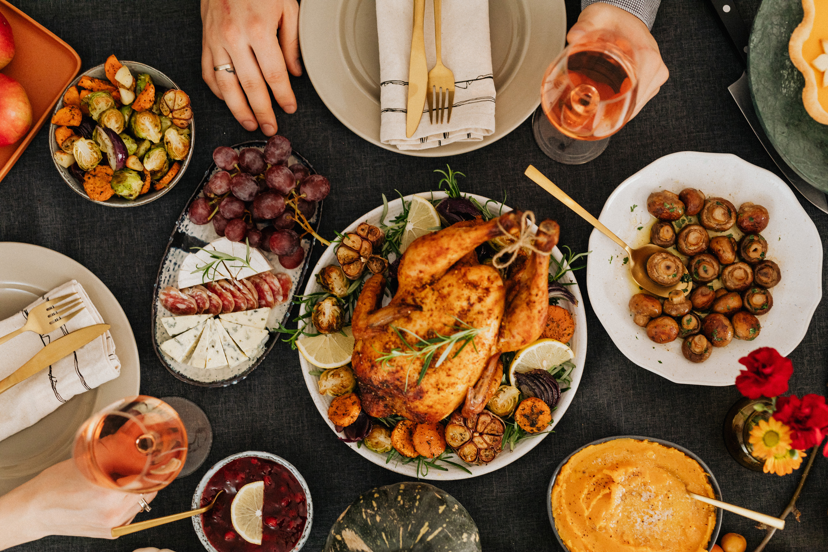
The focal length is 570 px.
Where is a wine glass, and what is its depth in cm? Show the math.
Location: (586, 98)
Edge pixels: (555, 159), (617, 35)
Size in the image = √((617 − 555)² + (159 − 35)²) = 139 px
Actual size ≈ 13.1 cm
Distance = focal length × actual size / size in the image = 570 × 13.1 / 139 = 53.7 cm
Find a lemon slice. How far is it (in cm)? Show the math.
Location: (539, 357)
Edge pixels: (509, 368), (568, 347)
Size in the image = √((568 − 509)² + (368 − 347)²) = 63 px
Actual size ≈ 6.4 cm
Distance = focal length × actual size / size in the image = 570 × 6.4 / 63 = 57.9 cm
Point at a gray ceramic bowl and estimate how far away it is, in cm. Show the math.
Location: (117, 199)
Edge pixels: (107, 206), (140, 64)
Size in the image = √((140 − 107)² + (206 − 64)²) = 146 px
Actual size ≈ 15.4 cm
Distance = focal length × actual size / size in the image = 570 × 15.4 / 146 = 60.1 cm
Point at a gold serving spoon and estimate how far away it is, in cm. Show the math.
Location: (631, 252)
Edge pixels: (528, 168), (686, 294)
Size in the image = √((686 − 528)² + (294 − 168)²) = 202 px
Actual size ≈ 21.4 cm
Distance = focal length × actual size / size in the image = 570 × 21.4 / 202 = 60.4 cm
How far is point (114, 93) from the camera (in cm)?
60.5
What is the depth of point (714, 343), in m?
0.600
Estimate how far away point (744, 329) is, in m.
0.590
